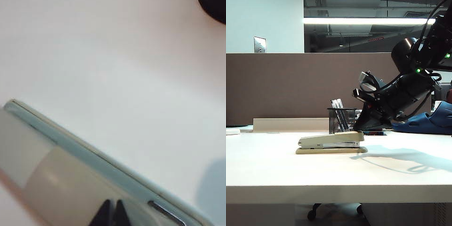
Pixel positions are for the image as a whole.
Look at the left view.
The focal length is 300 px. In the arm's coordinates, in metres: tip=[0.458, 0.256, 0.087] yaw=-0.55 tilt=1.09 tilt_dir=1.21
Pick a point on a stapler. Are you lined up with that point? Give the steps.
Stapler: pixel (78, 182)
Where the gripper would land if lowered straight down: (130, 214)
Error right in the image ≈ -0.020 m
Error up in the image ≈ 0.012 m
Image right, in the arm's axes = (cos(yaw), sin(yaw)) = (cos(-0.55), sin(-0.55)) = (0.853, -0.523)
Image up, in the arm's axes = (-sin(yaw), cos(yaw)) = (0.523, 0.853)
Move = error right × image right + error up × image up = -0.020 × (0.853, -0.523) + 0.012 × (0.523, 0.853) = (-0.011, 0.021) m
New position = tip + move = (0.458, 0.256) + (-0.011, 0.021) = (0.447, 0.277) m
Length of the move = √((-0.011)² + 0.021²) = 0.024 m
Lined up (within 0.02 m)? 0.024 ≥ 0.02, so no
